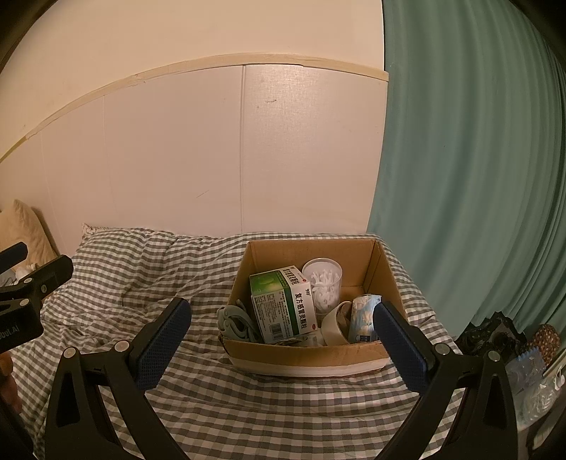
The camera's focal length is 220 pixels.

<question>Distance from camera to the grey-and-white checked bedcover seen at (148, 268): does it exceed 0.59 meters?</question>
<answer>No</answer>
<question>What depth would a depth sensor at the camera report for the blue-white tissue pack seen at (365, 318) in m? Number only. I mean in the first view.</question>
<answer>0.253</answer>
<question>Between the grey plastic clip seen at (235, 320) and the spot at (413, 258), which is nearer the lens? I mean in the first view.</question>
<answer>grey plastic clip seen at (235, 320)</answer>
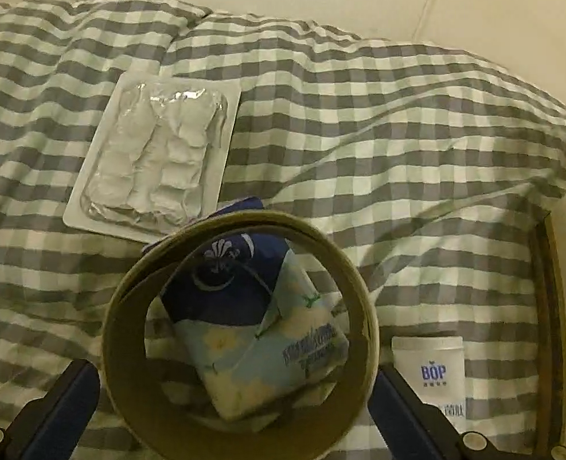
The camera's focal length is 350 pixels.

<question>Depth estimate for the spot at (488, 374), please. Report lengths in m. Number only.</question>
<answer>0.125</answer>
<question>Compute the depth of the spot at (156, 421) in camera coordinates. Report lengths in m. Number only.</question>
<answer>0.096</answer>
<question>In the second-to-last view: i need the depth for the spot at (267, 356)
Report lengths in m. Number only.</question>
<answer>0.206</answer>
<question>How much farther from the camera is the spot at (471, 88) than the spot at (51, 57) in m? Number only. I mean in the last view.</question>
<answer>0.027</answer>
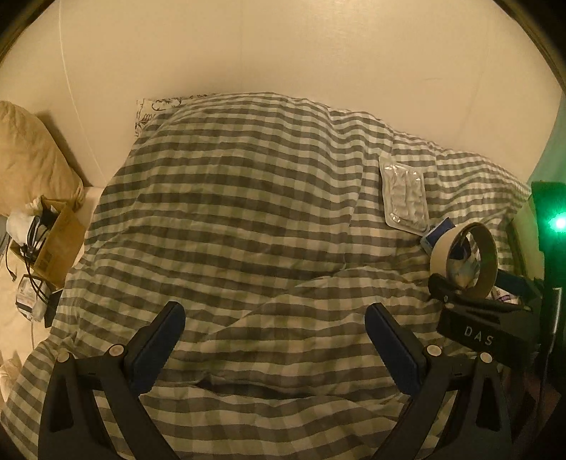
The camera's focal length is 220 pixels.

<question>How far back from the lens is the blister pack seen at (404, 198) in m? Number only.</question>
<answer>0.212</answer>
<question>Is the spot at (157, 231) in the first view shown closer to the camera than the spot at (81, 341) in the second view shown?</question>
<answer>No</answer>
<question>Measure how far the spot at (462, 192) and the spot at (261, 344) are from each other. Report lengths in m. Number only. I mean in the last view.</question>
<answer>0.303</answer>
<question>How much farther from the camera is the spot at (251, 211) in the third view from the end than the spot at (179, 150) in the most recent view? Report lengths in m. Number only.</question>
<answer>0.335</answer>
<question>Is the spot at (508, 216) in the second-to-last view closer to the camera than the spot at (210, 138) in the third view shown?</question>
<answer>Yes</answer>
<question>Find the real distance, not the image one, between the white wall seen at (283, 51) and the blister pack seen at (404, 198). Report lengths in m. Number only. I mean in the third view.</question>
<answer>0.246</answer>
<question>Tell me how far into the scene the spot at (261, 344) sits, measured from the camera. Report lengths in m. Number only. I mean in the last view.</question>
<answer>0.127</answer>
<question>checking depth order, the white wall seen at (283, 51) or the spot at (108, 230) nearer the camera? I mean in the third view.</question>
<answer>spot at (108, 230)</answer>
